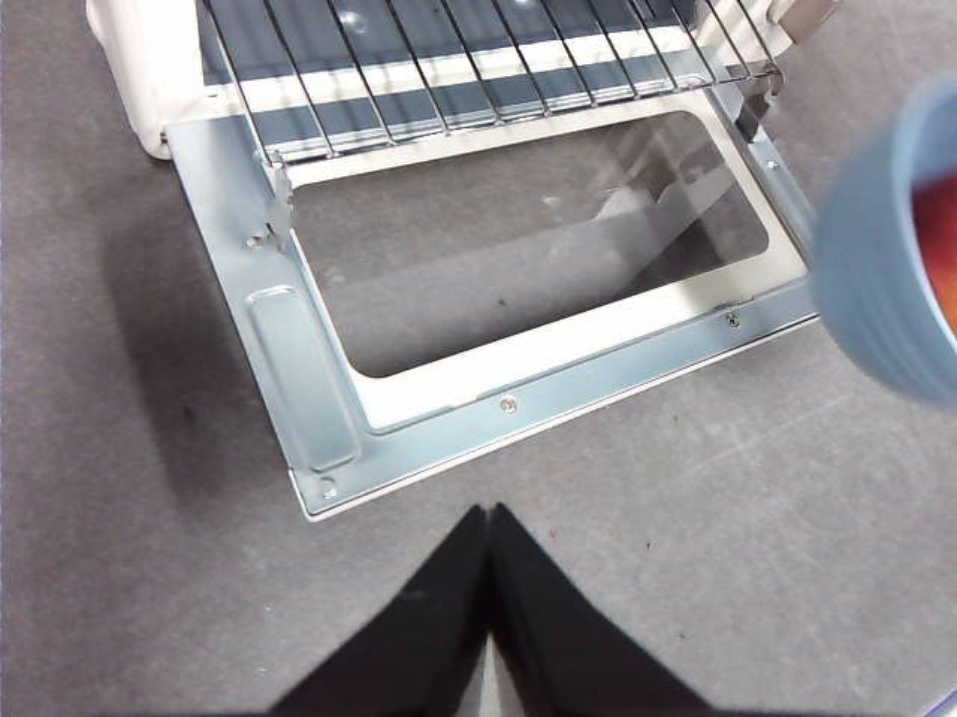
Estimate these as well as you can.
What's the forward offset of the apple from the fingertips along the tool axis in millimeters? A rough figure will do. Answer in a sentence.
Moving straight along its axis, the tool tip reaches the level of the apple after 171 mm.
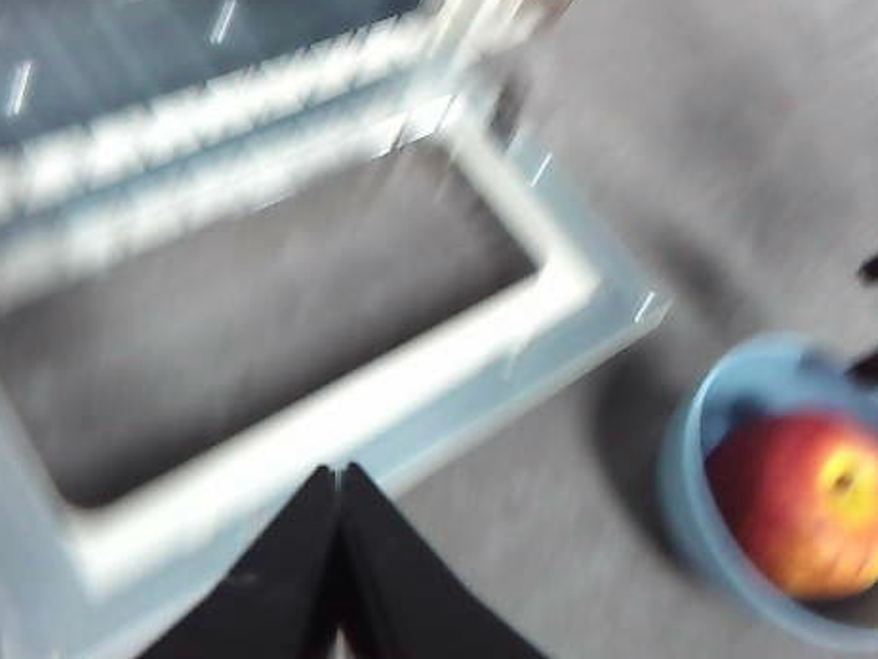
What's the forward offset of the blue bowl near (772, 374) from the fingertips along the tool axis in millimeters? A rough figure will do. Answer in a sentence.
Moving straight along its axis, the tool tip reaches the level of the blue bowl after 239 mm.
